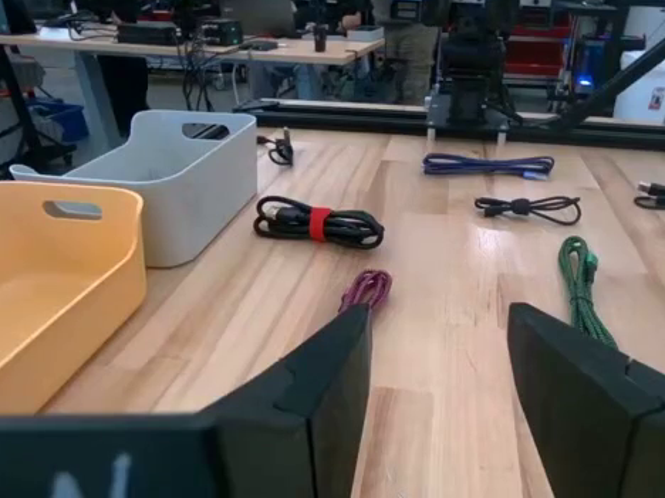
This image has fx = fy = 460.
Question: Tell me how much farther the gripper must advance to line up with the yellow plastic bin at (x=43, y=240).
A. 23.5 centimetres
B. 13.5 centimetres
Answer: A. 23.5 centimetres

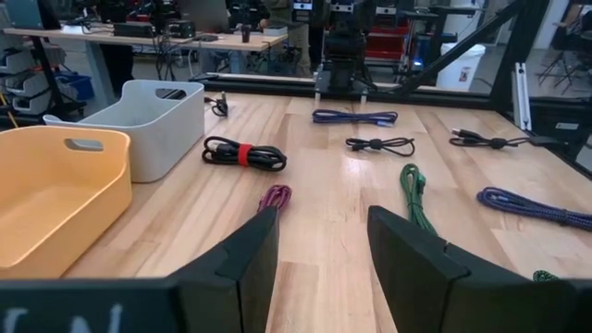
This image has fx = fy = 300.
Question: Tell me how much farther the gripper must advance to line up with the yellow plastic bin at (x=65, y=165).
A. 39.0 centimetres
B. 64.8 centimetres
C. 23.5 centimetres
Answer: C. 23.5 centimetres

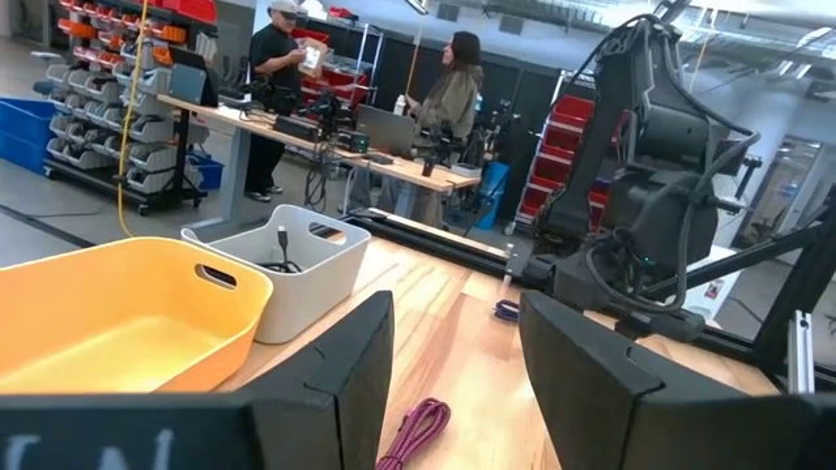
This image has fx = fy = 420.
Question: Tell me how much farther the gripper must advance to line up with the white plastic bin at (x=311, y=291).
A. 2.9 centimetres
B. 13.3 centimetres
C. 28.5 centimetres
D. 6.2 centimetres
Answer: C. 28.5 centimetres

